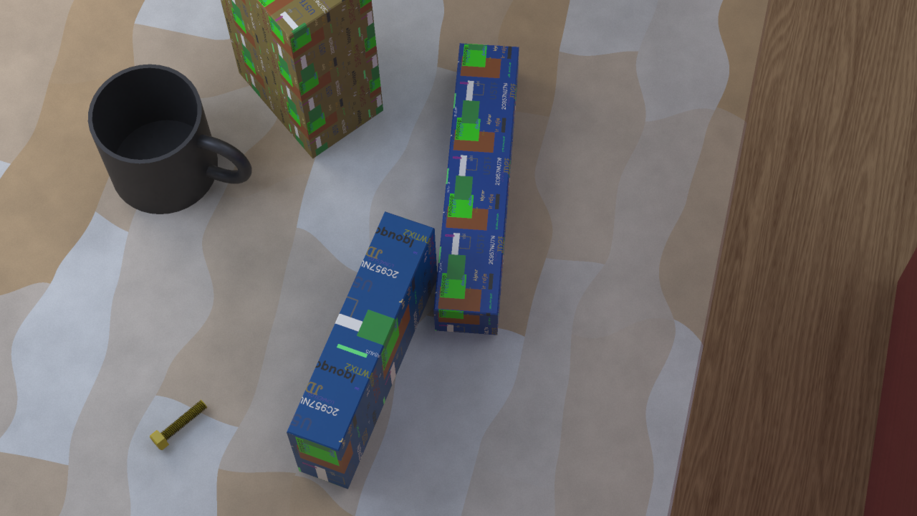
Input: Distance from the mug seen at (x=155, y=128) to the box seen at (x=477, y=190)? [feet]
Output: 0.8
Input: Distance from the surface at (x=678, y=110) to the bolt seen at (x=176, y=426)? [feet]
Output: 1.4
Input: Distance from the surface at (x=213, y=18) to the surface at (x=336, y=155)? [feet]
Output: 0.5
